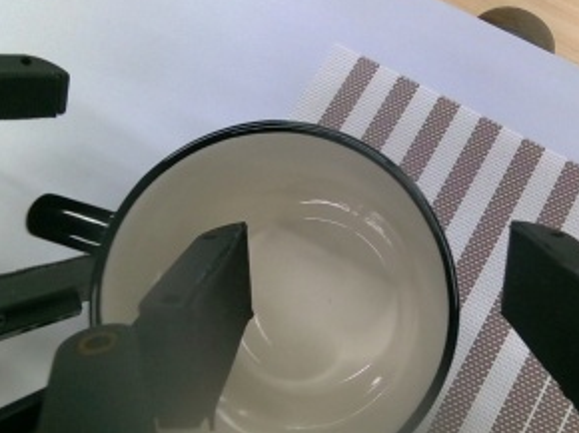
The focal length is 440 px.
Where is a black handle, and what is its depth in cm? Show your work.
Pixel: (70, 222)
Opposite edges: (60, 242), (74, 200)
Apparent span = sqrt((74 - 60)^2 + (242 - 200)^2) = 44 px
Real span ≈ 1.3 cm
Distance from the camera = focal length * real span / apparent span = 440 * 1.3 / 44 = 13.0 cm
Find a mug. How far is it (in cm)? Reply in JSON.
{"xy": [388, 298], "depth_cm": 19.2}
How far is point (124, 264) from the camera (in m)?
0.112
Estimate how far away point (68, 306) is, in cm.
12.9
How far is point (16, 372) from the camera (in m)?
0.198
